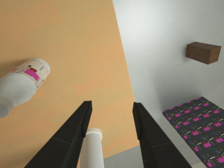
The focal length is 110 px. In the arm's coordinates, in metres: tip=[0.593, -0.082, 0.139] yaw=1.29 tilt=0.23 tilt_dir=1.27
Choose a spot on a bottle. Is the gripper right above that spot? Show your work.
Bottle: pixel (22, 84)
Where the gripper would land: (97, 58)
Error right in the image ~ -0.131 m
Error up in the image ~ -0.003 m
Image right, in the arm's axes = (cos(yaw), sin(yaw)) = (cos(1.29), sin(1.29)) = (0.277, 0.961)
Image up, in the arm's axes = (-sin(yaw), cos(yaw)) = (-0.961, 0.277)
Move = error right * image right + error up * image up = -0.131 * (0.277, 0.961) + (-0.003) * (-0.961, 0.277) = (-0.033, -0.127) m
New position = tip + move = (0.593, -0.082) + (-0.033, -0.127) = (0.560, -0.209) m
Length of the move = sqrt((-0.033)**2 + (-0.127)**2) = 0.131 m
Lined up (within 0.02 m)? 0.131 >= 0.02, so no
